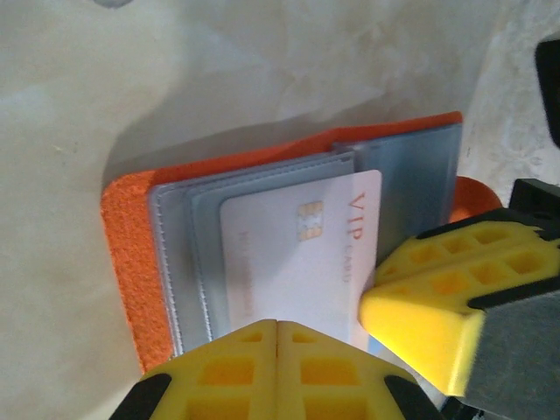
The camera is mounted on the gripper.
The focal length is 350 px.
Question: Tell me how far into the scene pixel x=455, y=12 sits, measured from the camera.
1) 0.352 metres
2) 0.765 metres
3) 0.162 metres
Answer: 3

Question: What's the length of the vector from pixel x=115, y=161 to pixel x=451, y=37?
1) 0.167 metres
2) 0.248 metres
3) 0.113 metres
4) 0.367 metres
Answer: 1

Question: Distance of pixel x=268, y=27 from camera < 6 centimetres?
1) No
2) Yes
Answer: 1

